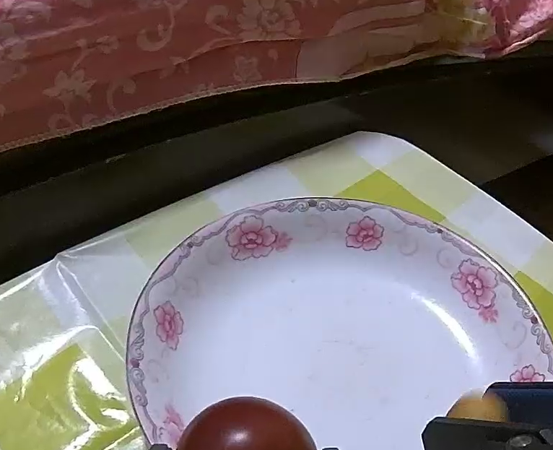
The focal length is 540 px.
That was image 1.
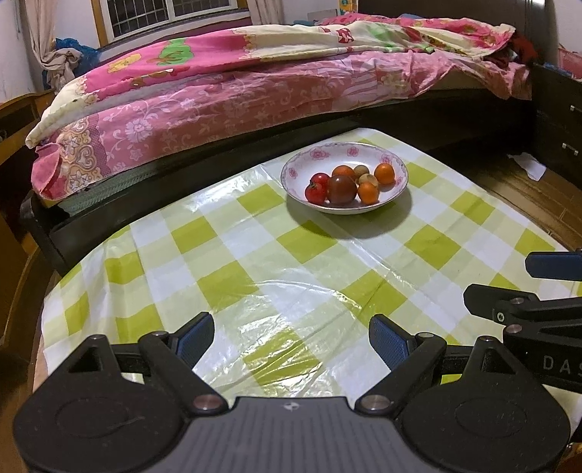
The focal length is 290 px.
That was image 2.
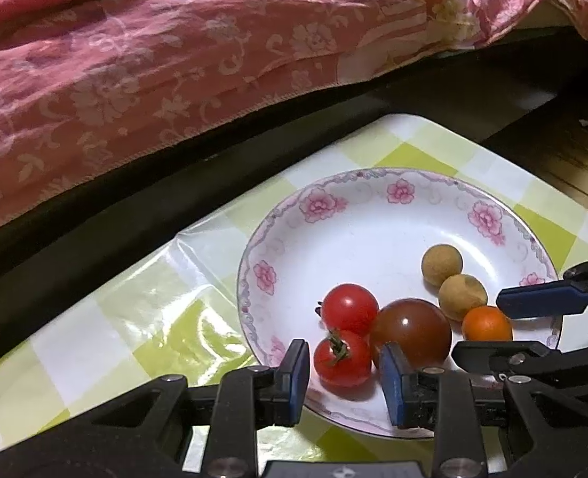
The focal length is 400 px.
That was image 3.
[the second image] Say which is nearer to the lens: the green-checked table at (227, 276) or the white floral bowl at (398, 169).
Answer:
the green-checked table
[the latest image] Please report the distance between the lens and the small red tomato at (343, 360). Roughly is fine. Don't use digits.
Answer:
one hundred seventy-three millimetres
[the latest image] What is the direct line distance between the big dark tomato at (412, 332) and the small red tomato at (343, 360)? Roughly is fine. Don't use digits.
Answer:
thirty-four millimetres
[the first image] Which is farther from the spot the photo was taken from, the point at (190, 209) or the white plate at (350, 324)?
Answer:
the point at (190, 209)
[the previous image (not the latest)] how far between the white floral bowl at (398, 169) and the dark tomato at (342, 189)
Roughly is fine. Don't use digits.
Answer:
one hundred four millimetres
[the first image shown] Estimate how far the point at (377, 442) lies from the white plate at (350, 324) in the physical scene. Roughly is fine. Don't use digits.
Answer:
sixty-one millimetres
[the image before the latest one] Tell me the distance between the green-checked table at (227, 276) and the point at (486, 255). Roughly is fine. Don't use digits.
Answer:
three hundred twelve millimetres
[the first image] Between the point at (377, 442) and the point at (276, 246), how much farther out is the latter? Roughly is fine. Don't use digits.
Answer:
sixty-seven millimetres
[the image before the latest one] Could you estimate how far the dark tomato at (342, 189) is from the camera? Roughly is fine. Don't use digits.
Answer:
three hundred fifty-three millimetres
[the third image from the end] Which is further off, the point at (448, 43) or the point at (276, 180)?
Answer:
the point at (448, 43)
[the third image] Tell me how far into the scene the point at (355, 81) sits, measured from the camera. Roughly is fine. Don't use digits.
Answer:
three hundred eighteen millimetres
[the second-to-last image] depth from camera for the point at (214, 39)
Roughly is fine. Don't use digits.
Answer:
four hundred forty-five millimetres
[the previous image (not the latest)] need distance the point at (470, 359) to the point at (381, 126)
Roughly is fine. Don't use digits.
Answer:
five hundred ninety-seven millimetres
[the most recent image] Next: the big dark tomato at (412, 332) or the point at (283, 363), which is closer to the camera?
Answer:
the point at (283, 363)
